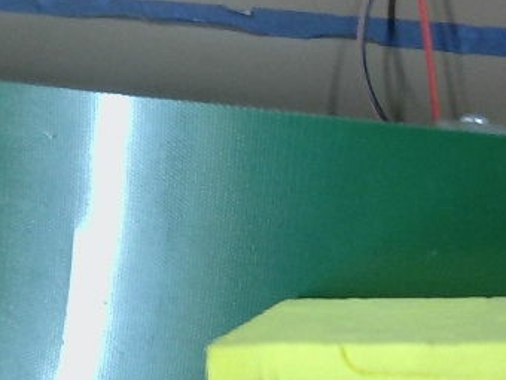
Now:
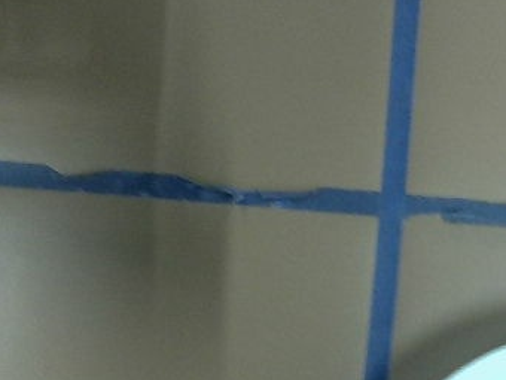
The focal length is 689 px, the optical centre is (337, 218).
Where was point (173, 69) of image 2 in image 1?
out of view
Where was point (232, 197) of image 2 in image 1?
out of view
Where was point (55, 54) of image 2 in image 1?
out of view
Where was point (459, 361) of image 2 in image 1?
out of view
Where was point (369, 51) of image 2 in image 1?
out of view
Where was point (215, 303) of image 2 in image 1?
out of view
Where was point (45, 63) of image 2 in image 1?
out of view
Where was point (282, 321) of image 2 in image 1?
out of view
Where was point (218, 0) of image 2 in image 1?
out of view
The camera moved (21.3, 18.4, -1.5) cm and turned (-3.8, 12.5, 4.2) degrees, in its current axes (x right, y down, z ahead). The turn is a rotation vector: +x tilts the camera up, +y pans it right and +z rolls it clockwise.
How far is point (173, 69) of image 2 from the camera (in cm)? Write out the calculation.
In image 1: out of view, so can't triangulate
Depth ≈ 26.9 cm
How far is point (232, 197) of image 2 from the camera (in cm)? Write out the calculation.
In image 1: out of view, so can't triangulate
Depth ≈ 27.3 cm
